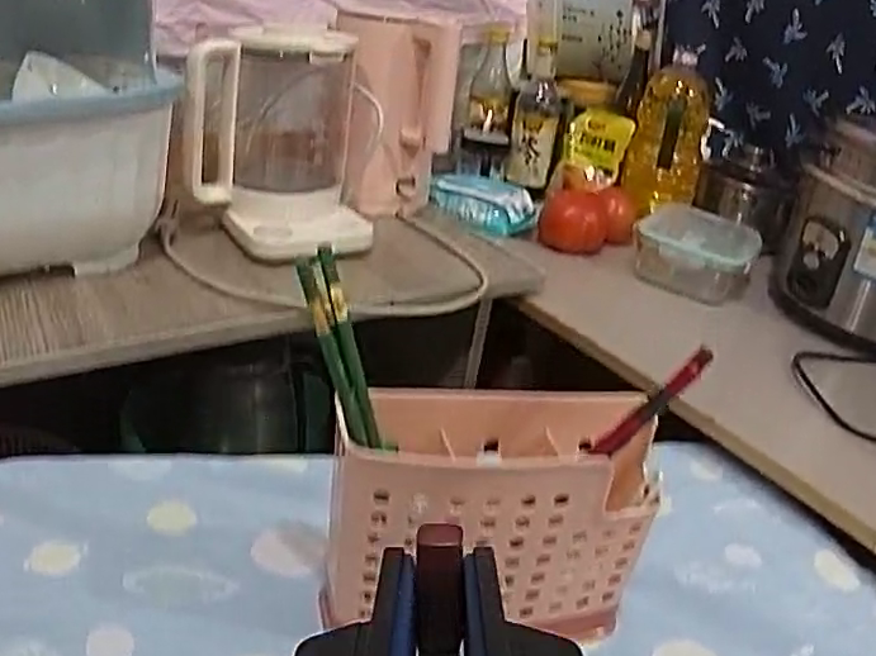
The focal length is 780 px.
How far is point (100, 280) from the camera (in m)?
0.667
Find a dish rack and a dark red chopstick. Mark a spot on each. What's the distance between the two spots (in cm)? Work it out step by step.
Dish rack: at (502, 466), depth ≈ 37.4 cm
Dark red chopstick: at (650, 409), depth ≈ 36.7 cm
Difference across the image ≈ 7.7 cm
Depth difference = 37.4 - 36.7 = 0.7 cm
Straight-line distance = √(difference across the image² + depth difference²) = √(7.7² + 0.7²) = 7.7 cm
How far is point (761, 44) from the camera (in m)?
1.147
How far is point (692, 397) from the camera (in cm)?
69.9
